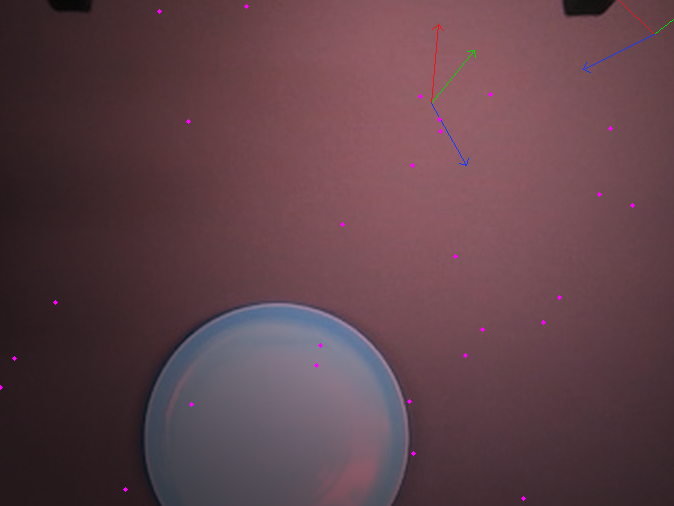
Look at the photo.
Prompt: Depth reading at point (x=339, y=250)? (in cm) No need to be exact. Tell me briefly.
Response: From the viewpoint of this photo, point (x=339, y=250) is 60 centimetres away.

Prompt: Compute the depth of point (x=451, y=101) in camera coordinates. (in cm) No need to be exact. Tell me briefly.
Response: Relative to the camera, point (x=451, y=101) sits at a depth of 64 centimetres.

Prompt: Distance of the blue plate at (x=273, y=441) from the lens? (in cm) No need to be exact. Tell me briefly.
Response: The camera is separated from the blue plate at (x=273, y=441) by 56 centimetres.

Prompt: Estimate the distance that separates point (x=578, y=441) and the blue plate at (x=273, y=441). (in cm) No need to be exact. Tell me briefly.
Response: The actual distance between point (x=578, y=441) and the blue plate at (x=273, y=441) is close to 22 centimetres.

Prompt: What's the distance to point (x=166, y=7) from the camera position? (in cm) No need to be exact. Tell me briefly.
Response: The camera sees point (x=166, y=7) at a depth of 63 centimetres.

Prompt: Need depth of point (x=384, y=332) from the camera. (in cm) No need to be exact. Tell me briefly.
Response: From the lens, point (x=384, y=332) is about 59 centimetres away.

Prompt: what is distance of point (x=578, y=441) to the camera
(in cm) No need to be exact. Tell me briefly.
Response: From the lens, point (x=578, y=441) is about 59 centimetres away.

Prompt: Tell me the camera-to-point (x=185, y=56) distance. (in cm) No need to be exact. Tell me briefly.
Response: Point (x=185, y=56) appears at a camera distance of 62 centimetres.

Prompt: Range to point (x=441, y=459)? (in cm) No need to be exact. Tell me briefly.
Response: The depth of point (x=441, y=459) is 58 centimetres.

